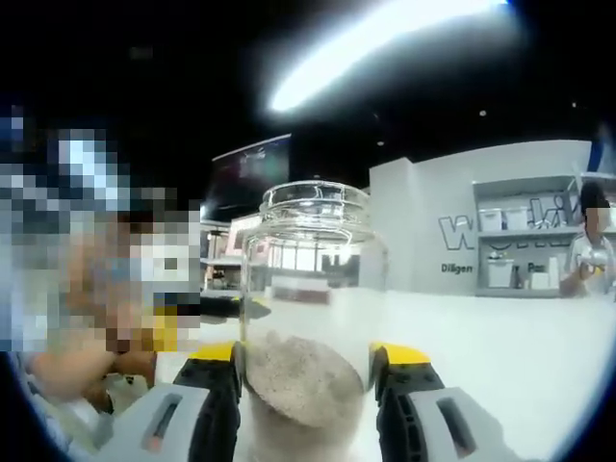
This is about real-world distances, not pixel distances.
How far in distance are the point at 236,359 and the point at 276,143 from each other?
1.03 meters

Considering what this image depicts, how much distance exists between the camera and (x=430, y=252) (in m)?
2.35

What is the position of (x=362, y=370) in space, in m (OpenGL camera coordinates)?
(0.024, -0.056, -0.077)

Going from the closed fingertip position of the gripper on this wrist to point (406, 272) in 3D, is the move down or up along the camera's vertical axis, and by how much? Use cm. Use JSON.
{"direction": "down", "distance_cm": 30.4}

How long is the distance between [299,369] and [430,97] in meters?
2.85

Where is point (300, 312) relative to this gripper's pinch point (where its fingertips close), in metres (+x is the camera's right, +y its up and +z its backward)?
(-0.015, 0.030, 0.053)

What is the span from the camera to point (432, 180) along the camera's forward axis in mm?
2380

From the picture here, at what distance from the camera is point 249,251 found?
0.09 meters

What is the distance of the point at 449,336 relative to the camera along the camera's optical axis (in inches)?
8.86

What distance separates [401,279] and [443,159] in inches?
72.97

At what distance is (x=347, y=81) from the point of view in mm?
1657

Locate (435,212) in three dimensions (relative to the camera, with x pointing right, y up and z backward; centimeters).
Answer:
(169.9, 46.6, -233.9)

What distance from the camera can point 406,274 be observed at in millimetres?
2543

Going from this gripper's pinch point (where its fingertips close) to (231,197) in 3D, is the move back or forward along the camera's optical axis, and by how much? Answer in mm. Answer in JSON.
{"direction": "forward", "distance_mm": 883}

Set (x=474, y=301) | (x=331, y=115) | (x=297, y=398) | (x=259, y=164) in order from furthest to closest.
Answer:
1. (x=331, y=115)
2. (x=259, y=164)
3. (x=474, y=301)
4. (x=297, y=398)

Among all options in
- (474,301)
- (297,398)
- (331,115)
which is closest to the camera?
(297,398)

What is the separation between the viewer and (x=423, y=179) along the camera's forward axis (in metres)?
2.48

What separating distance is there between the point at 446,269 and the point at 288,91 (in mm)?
2702

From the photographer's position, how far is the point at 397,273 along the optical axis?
8.678 ft

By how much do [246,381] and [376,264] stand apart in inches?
3.32

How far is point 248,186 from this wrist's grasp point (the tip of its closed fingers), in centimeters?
97.3

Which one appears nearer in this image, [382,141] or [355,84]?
[355,84]

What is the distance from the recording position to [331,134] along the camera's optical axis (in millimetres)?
2540

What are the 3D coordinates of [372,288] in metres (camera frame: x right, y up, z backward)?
(0.026, -0.017, -0.080)

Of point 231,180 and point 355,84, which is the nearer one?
point 231,180

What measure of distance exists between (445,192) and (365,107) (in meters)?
1.53

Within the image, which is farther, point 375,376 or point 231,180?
point 231,180
